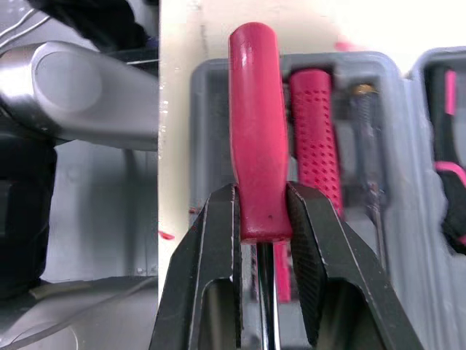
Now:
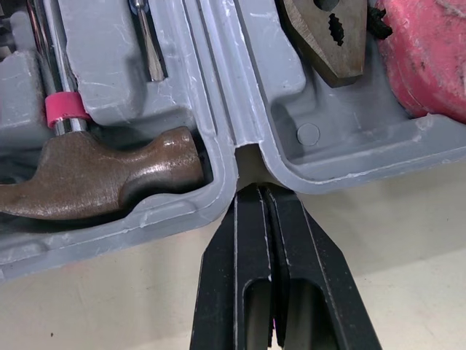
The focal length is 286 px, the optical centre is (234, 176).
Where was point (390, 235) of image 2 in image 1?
out of view
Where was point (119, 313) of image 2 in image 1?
out of view
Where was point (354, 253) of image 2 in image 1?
out of view
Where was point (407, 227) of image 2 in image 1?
out of view
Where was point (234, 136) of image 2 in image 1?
out of view
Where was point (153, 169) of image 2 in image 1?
out of view
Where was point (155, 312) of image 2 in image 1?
out of view
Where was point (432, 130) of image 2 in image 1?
out of view
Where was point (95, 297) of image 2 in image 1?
out of view
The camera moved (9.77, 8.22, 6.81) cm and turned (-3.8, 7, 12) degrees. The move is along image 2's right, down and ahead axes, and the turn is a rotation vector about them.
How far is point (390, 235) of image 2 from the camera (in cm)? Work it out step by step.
Same point in image 1: out of view, so can't triangulate
Estimated depth ≈ 10.5 cm
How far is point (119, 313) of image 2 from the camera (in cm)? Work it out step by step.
Same point in image 1: out of view, so can't triangulate
Estimated depth ≈ 10.0 cm
